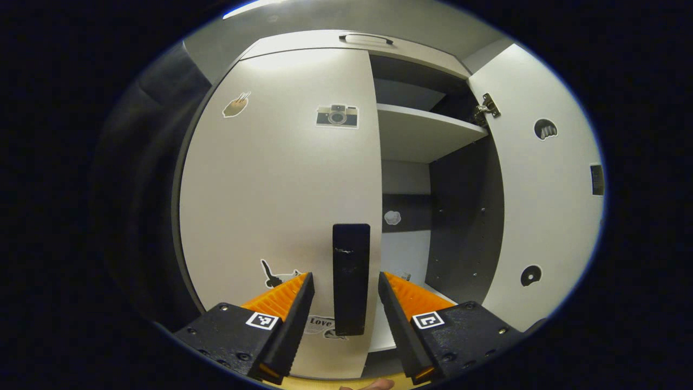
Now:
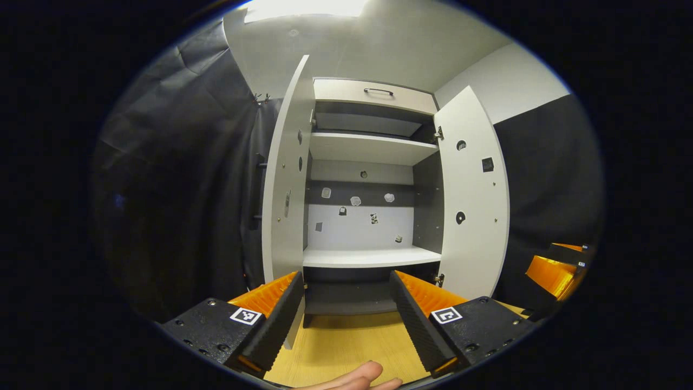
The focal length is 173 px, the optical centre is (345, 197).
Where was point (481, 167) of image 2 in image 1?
moved
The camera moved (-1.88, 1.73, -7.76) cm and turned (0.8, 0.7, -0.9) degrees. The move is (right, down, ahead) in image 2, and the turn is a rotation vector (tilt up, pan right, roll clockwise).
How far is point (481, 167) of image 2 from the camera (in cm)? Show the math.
Match in image 1: it moved, so can't triangulate
Depth ≈ 8.3 cm
